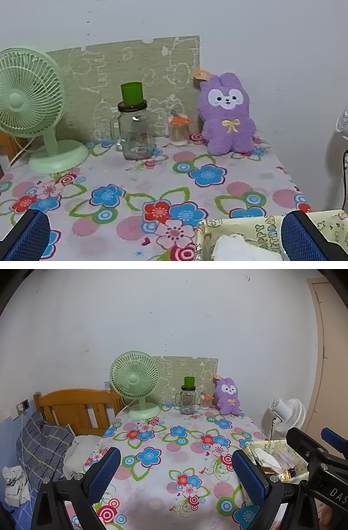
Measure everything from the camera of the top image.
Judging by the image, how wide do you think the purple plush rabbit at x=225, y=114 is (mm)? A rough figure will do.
129 millimeters
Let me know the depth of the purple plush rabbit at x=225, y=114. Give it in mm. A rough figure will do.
672 millimeters
